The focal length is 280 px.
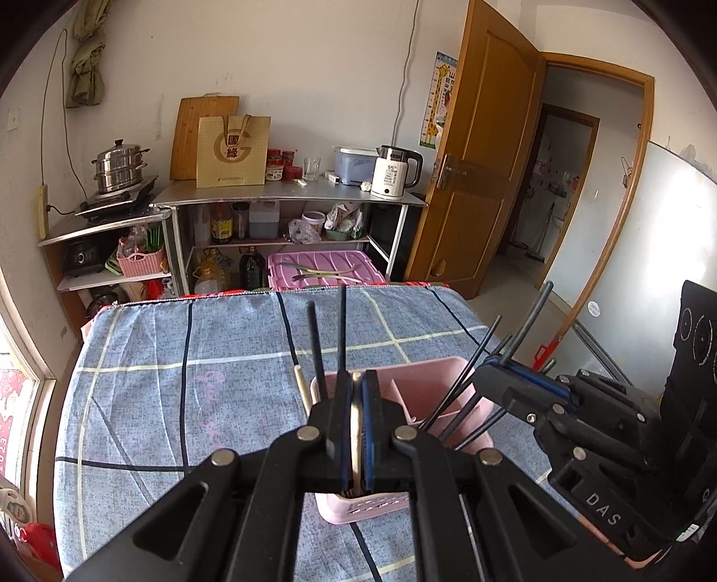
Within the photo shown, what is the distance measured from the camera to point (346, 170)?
1232 millimetres

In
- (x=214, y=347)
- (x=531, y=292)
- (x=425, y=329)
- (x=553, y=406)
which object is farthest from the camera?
(x=531, y=292)

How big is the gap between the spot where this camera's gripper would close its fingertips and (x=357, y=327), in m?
0.333

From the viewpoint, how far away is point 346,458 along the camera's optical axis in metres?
0.074

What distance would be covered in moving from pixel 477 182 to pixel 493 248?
2.013ft

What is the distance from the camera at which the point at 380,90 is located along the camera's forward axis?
1.169m

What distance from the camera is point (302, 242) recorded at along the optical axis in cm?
140.5

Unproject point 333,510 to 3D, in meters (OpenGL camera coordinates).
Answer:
(-0.019, -0.179, -0.195)

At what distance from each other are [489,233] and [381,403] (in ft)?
5.986

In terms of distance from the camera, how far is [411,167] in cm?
111.3

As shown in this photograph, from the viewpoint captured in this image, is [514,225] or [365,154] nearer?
[365,154]

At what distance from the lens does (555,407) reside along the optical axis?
94 mm

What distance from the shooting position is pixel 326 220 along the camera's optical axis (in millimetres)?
1443

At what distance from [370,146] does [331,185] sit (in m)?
0.414

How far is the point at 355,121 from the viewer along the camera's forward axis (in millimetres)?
1251

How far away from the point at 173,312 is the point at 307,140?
4.002ft

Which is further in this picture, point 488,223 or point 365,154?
point 488,223

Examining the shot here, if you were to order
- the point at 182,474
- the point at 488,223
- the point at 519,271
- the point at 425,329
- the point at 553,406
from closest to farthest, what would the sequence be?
the point at 553,406, the point at 182,474, the point at 425,329, the point at 488,223, the point at 519,271

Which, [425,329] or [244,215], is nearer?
[425,329]

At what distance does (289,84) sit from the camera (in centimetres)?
101.3

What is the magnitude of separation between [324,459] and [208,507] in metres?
0.038

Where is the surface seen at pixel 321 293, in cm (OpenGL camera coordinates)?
(-6.2, 2.8, -51.4)

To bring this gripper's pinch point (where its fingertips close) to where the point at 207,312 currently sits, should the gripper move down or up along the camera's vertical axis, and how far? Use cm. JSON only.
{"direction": "up", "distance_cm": 2.7}

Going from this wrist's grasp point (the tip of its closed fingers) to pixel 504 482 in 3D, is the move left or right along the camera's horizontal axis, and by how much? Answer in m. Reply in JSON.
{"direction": "right", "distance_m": 0.040}

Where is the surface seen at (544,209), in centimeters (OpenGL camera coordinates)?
(259.3, 134.8, -293.3)

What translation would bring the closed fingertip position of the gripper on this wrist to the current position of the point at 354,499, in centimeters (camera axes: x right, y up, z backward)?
(0.0, -9.7, -2.6)

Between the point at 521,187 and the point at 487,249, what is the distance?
1.608m
